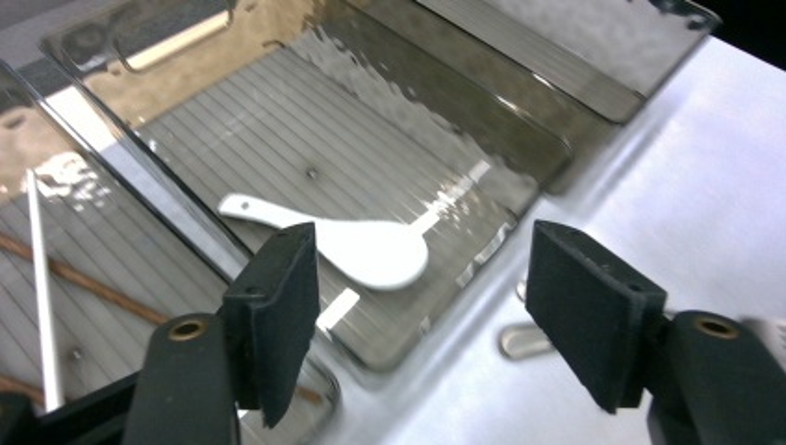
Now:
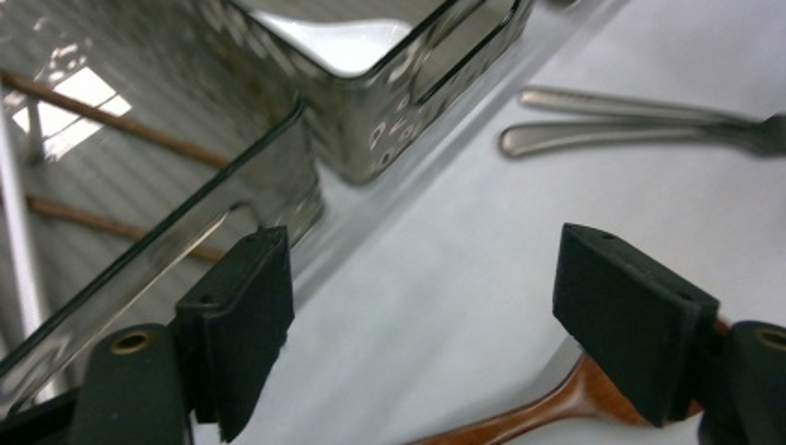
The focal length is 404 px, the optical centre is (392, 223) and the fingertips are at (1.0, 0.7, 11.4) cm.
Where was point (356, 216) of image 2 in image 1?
[369, 420]
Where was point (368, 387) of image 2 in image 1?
out of view
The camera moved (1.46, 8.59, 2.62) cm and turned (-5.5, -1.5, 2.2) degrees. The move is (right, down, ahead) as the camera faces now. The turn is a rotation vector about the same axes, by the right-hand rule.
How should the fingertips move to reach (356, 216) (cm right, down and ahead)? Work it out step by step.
Same point in image 1: (369, 420)
Lens distortion: small
With the camera's turn undone = (369, 420) rotated by (5.5, 1.5, -2.2) degrees = (387, 374)
Parallax in y = 374 - 216 = 158 px
Pixels from centre = 374 - 223 = 151 px
Depth = (focal length * move down - pixels from centre * move ahead) / parallax = (404 * 8.59 - 151 * 2.62) / 158 = (3470.36 - 395.62) / 158 = 3074.74 / 158 = 19.5 cm
Right of the camera = (x - centre x) * depth / focal length = (356 - 392) * 19.5 / 404 = -1.7 cm
Down from the camera = (y - centre y) * depth / focal length = (216 - 223) * 19.5 / 404 = -0.3 cm
Offset = (right, down, depth) - fingertips = (-1.7, -0.3, 19.5) - (1.0, 0.7, 11.4) = (-2.7, -1.0, 8.1) cm
Is that point where the fingertips would close? no
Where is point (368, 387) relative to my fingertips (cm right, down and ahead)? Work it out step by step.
Same point in image 1: out of view, so can't triangulate
Depth by eye: about 16.3 cm
Right of the camera = (x - centre x) * depth / focal length = (368 - 392) * 16.3 / 404 = -1.0 cm
Down from the camera = (y - centre y) * depth / focal length = (387 - 223) * 16.3 / 404 = 6.6 cm
Offset = (right, down, depth) - fingertips = (-1.0, 6.6, 16.3) - (1.0, 0.7, 11.4) = (-2.0, 5.9, 4.9) cm
Is that point where the fingertips would close? no
